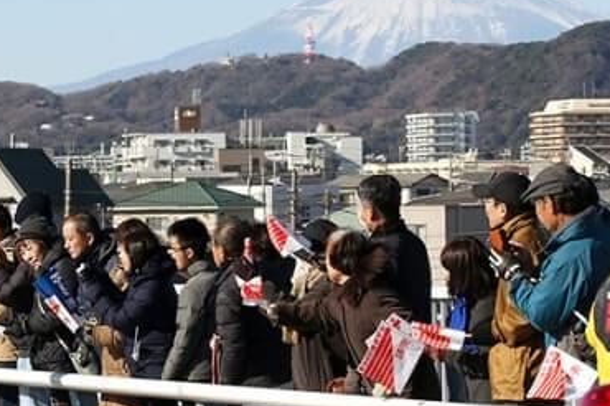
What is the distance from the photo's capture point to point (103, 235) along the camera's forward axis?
44.0 feet

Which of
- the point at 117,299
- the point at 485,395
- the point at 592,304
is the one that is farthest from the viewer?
the point at 117,299

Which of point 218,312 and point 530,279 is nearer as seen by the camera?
point 530,279

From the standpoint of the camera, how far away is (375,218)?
11361 millimetres

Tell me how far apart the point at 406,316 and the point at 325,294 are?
2.21 feet

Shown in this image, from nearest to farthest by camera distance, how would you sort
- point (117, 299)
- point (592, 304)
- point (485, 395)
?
point (592, 304) → point (485, 395) → point (117, 299)

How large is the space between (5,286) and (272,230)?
2162 mm

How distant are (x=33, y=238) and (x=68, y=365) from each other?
2.87 feet

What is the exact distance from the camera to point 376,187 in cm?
1146

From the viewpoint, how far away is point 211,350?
1236 cm

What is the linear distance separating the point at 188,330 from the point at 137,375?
745 mm

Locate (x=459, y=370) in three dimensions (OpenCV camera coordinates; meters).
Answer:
(0.92, 1.00, 12.29)

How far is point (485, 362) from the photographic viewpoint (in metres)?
10.8

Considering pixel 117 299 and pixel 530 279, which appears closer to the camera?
pixel 530 279

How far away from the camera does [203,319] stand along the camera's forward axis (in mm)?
12176

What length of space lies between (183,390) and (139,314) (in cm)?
107

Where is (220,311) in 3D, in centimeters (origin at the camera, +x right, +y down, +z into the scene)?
(-50, 63, 1198)

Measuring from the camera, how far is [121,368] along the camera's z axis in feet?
42.5

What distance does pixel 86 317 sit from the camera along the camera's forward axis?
1290 cm

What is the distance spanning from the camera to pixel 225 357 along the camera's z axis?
39.6ft

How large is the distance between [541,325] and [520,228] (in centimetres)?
124

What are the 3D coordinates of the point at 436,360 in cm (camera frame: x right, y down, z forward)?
(69, 83, 1084)

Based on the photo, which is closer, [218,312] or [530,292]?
[530,292]
